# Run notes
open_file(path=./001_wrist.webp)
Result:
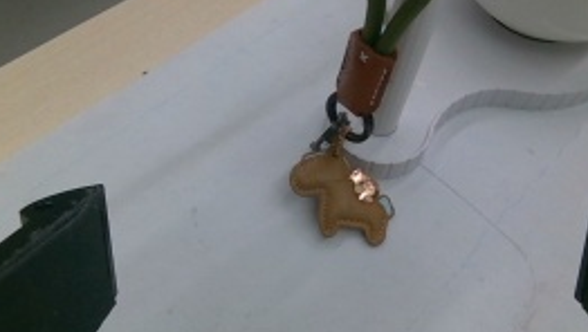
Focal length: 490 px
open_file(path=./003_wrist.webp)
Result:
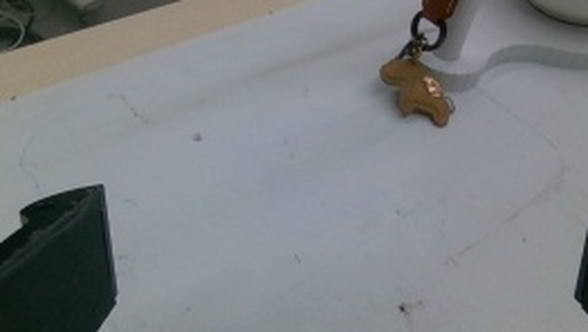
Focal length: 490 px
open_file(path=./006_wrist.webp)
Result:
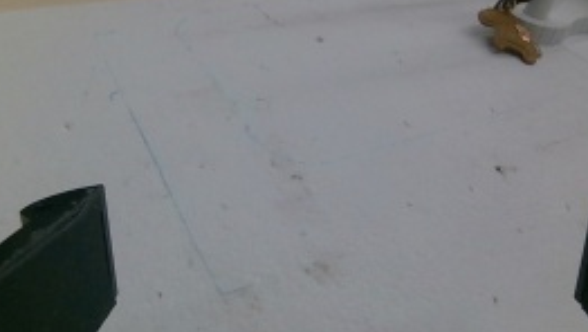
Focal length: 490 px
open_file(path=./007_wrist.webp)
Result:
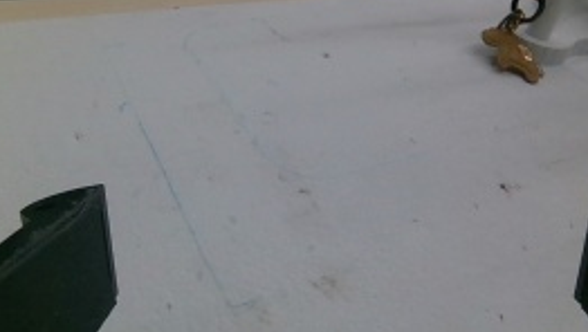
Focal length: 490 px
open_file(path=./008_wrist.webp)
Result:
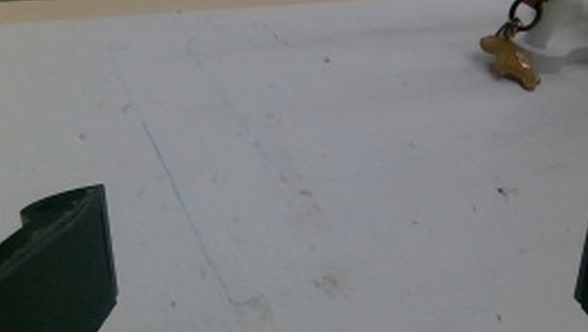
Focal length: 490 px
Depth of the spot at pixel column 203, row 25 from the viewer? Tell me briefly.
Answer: Close to 373 millimetres.
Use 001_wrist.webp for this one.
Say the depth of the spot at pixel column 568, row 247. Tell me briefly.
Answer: The spot at pixel column 568, row 247 sits about 248 millimetres away.
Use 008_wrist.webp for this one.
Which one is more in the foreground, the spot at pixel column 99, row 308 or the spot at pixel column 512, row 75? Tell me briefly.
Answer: The spot at pixel column 99, row 308 is closer.
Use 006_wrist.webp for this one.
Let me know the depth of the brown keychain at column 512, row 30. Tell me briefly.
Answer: The depth is 372 millimetres.
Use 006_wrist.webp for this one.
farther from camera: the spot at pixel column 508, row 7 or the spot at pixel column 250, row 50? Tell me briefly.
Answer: The spot at pixel column 508, row 7 is further away.
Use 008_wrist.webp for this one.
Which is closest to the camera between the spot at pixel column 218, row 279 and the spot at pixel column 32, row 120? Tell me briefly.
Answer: The spot at pixel column 218, row 279.
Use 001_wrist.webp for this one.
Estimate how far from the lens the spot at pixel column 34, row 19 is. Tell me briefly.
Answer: Roughly 1188 millimetres.
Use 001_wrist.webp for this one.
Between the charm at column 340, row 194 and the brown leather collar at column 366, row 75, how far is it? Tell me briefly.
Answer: About 65 millimetres.
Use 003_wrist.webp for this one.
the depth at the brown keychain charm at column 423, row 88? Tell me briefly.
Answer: Maybe 328 millimetres.
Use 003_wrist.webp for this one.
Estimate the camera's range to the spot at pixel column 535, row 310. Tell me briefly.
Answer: It's about 238 millimetres away.
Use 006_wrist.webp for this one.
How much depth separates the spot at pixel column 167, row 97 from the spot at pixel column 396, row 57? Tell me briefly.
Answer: It's 64 millimetres farther away.
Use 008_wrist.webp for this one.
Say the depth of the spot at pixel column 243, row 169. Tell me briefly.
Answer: Depth: 257 millimetres.
